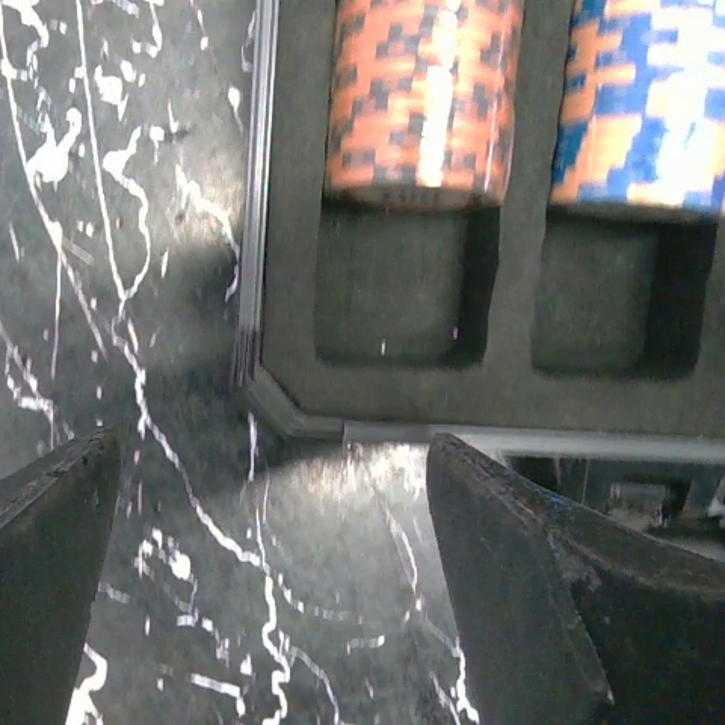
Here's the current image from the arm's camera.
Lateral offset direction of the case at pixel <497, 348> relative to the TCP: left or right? Right
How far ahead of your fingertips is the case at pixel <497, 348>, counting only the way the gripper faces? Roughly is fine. 0.02 metres
